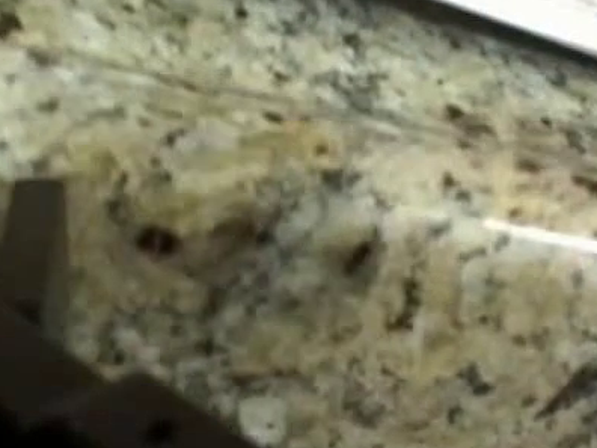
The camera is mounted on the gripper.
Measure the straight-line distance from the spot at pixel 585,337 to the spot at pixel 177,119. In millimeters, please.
roughly 84 mm
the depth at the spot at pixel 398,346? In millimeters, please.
roughly 203 mm
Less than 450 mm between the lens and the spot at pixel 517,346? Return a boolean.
true
